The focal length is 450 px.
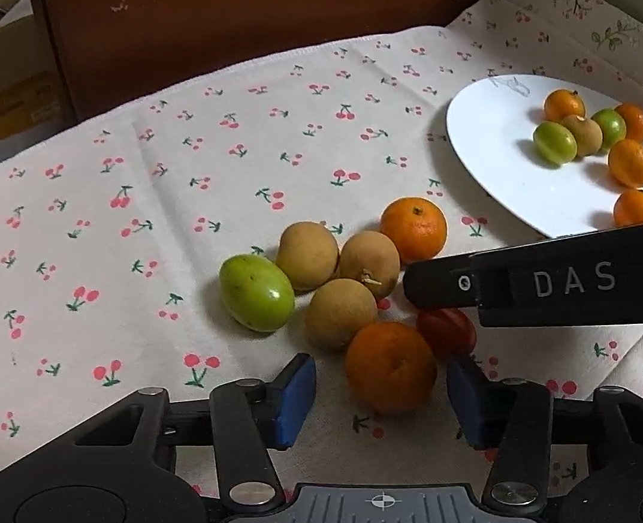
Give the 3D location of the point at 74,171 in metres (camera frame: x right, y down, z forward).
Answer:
(-0.162, -0.056, 0.255)

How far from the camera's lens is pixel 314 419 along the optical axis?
161mm

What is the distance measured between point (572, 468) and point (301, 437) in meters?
0.10

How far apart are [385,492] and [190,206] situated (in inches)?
7.86

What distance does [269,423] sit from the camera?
0.10m

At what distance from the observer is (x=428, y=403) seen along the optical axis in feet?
0.54

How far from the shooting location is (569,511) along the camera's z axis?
1.96 inches

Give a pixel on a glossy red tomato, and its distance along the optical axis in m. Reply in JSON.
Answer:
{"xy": [447, 330], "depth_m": 0.166}

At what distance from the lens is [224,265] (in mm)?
183

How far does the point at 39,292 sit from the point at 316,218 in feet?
0.50

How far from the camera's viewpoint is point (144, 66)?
0.34 m

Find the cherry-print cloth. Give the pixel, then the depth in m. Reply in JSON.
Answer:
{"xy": [144, 177], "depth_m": 0.249}

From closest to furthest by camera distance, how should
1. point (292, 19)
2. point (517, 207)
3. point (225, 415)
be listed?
point (225, 415) < point (517, 207) < point (292, 19)

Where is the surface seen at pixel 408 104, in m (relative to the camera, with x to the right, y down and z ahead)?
(0.060, -0.112, 0.301)

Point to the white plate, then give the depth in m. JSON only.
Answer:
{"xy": [480, 153], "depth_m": 0.247}

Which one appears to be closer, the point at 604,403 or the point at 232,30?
the point at 604,403

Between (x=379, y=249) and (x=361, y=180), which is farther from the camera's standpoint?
(x=361, y=180)

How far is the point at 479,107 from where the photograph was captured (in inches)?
11.20

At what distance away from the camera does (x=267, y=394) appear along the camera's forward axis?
0.11 m

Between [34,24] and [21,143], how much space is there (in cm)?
14.8
